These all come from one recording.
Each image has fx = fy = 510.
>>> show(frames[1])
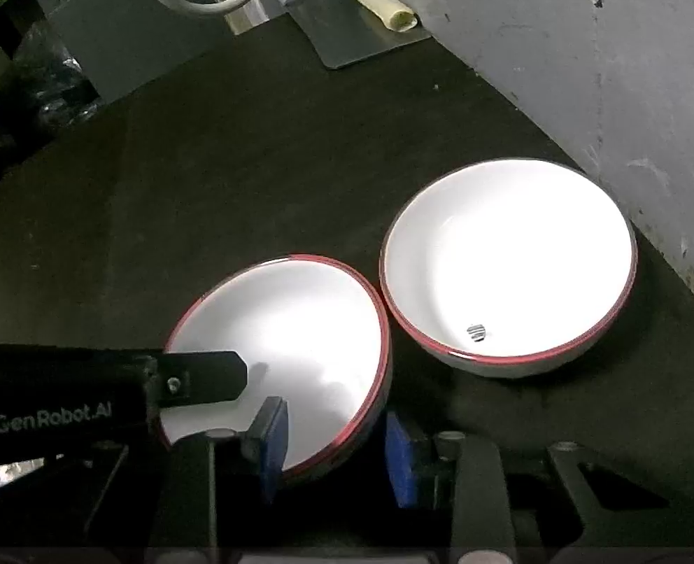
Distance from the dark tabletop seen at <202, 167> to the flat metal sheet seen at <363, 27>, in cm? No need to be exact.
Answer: 18 centimetres.
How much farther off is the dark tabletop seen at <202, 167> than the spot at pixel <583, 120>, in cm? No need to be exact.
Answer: 13 centimetres.
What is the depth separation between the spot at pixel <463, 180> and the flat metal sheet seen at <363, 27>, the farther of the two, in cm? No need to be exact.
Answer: 19 centimetres.
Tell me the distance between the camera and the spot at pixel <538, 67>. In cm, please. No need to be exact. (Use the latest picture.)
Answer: 23 centimetres.
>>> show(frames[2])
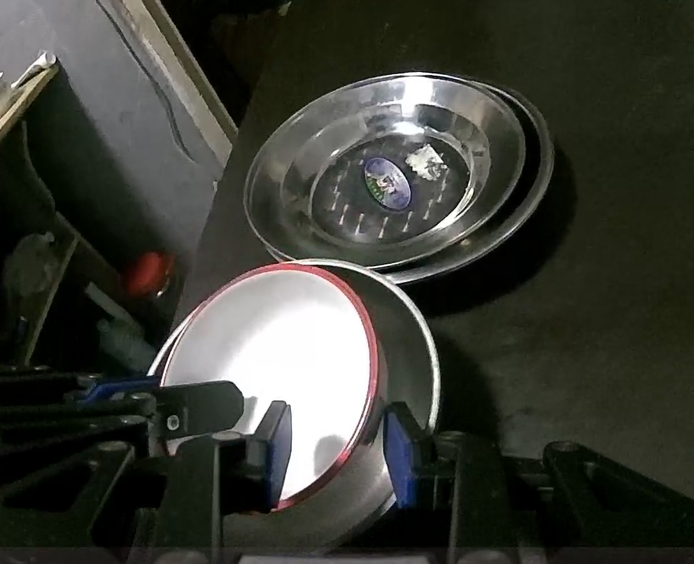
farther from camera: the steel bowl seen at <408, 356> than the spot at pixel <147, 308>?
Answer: No.
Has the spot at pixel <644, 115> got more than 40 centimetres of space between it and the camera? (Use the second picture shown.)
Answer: No.
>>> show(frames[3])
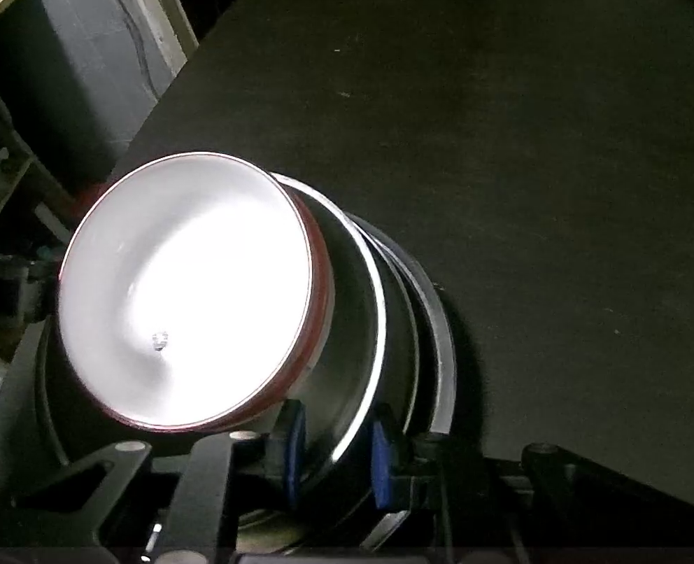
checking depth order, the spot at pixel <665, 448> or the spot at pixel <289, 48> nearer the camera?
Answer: The spot at pixel <665, 448>.
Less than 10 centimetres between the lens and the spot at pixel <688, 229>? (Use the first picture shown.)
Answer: No.
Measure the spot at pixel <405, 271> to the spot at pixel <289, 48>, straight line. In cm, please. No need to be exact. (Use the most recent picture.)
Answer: 24 centimetres.
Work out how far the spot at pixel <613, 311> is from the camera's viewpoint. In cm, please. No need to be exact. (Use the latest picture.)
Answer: 21 centimetres.
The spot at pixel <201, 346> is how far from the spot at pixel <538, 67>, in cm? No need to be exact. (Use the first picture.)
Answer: 20 centimetres.
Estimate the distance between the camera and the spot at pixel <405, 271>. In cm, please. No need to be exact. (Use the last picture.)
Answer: 19 centimetres.
